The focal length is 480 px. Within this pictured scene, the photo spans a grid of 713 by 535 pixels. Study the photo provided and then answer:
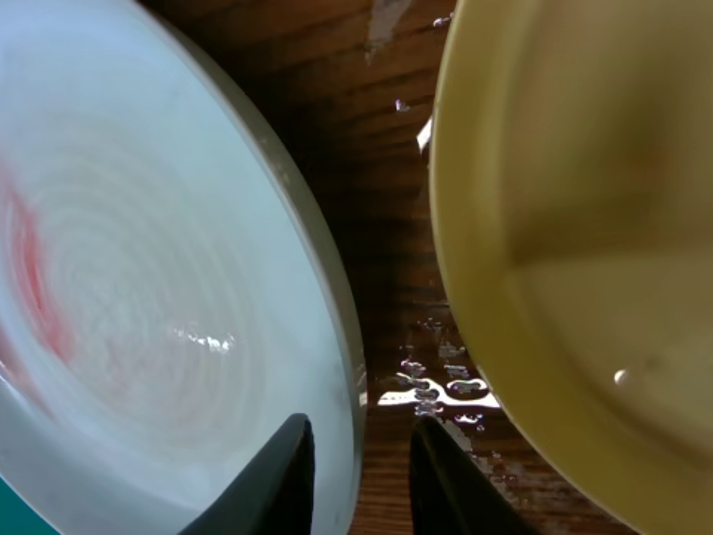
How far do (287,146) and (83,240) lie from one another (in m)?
0.07

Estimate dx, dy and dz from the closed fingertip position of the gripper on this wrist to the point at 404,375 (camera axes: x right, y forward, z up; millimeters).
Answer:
(13, 44, 3)

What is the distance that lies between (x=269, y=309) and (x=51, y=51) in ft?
0.28

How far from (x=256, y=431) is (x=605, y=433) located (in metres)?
0.10

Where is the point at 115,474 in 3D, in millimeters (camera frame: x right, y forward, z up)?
(-89, 177, -76)

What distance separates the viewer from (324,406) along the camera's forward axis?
0.13 meters

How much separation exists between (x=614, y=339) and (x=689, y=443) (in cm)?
3.3

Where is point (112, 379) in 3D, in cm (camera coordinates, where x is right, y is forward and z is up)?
(-8.3, 16.3, -3.8)

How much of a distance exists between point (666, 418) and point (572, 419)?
0.02 meters

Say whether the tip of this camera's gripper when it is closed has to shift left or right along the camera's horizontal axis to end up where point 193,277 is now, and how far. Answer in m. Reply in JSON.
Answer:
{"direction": "left", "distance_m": 0.045}

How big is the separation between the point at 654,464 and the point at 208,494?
135 millimetres

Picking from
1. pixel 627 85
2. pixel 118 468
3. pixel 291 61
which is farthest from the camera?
pixel 118 468

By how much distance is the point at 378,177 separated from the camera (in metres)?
0.12

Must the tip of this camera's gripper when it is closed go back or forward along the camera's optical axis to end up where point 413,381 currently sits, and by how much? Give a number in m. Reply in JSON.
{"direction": "forward", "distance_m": 0.044}

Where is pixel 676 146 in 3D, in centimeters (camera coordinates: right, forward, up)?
(6.5, 9.7, 2.5)

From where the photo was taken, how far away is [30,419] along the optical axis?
0.605ft

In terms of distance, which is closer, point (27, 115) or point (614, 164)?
point (614, 164)

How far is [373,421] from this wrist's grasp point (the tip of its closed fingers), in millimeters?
56

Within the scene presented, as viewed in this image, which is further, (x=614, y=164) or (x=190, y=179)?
(x=190, y=179)

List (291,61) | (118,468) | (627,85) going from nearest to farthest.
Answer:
(627,85) < (291,61) < (118,468)

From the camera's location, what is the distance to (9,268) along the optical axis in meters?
0.16

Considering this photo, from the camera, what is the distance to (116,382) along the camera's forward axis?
6.42 inches

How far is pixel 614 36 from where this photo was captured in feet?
0.31

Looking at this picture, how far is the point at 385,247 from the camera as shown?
0.416 feet

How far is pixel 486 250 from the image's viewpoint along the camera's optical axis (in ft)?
0.36

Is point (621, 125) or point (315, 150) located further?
point (315, 150)

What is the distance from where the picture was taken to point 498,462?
139 mm
